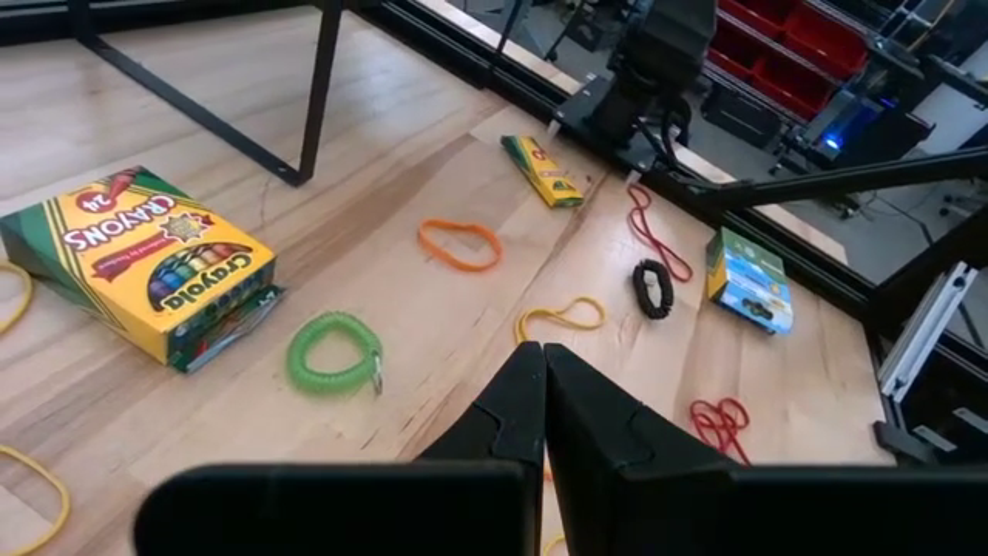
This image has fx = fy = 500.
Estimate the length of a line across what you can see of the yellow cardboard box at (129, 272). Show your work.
Physical size ≈ 7.8 cm
Endpoints: (100, 316), (182, 194)
Size in the image = √((182 - 100)² + (316 - 194)²) = 147 px
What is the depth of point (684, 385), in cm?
37.2
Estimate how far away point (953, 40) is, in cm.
297.2
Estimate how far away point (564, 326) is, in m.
0.36
